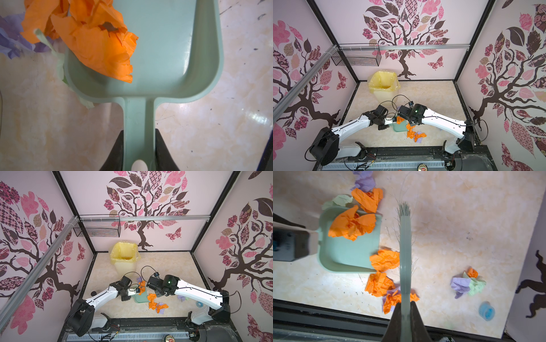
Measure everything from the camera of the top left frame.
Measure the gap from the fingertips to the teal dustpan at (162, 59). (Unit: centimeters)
About 8.3 cm
